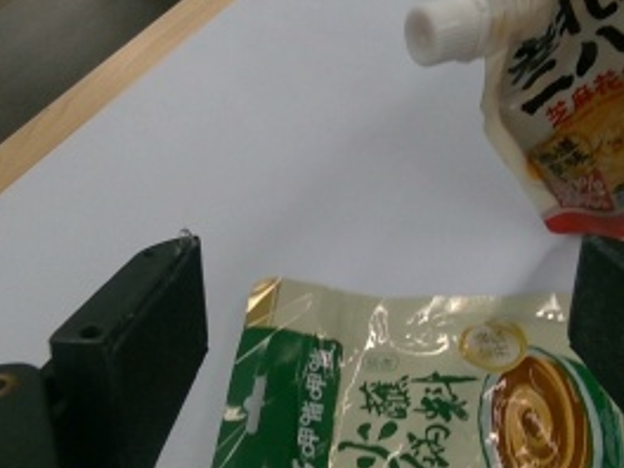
**What's the camera's distance to the spot at (284, 457)?
A: 10.6 centimeters
B: 21.4 centimeters
C: 15.1 centimeters
D: 7.5 centimeters**
B: 21.4 centimeters

**What's the camera's distance to the spot at (339, 74)?
A: 21.8 centimeters
B: 37.0 centimeters
C: 12.9 centimeters**
B: 37.0 centimeters

**What's the camera's distance to the spot at (450, 204)?
A: 18.3 centimeters
B: 11.9 centimeters
C: 28.4 centimeters**
C: 28.4 centimeters

**What's the camera's distance to the spot at (178, 228)?
A: 32.2 centimeters
B: 22.3 centimeters**
A: 32.2 centimeters

**What's the camera's distance to the spot at (107, 154)?
A: 37.9 centimeters
B: 79.0 centimeters
C: 165.0 centimeters**
A: 37.9 centimeters

**What's the camera's distance to the spot at (67, 79)?
A: 271.6 centimeters
B: 159.4 centimeters**
B: 159.4 centimeters

